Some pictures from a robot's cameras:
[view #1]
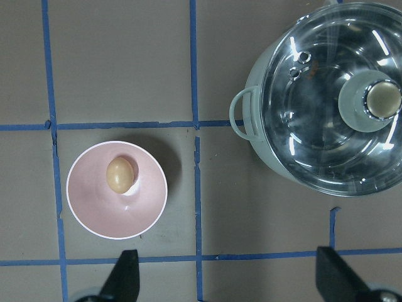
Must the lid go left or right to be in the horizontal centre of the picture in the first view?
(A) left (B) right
A
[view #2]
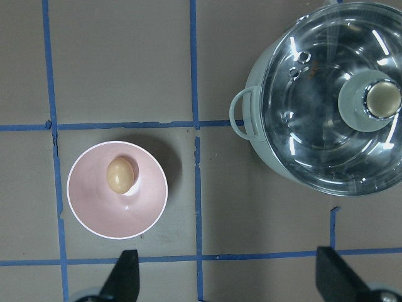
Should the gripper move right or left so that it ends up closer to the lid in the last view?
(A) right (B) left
A
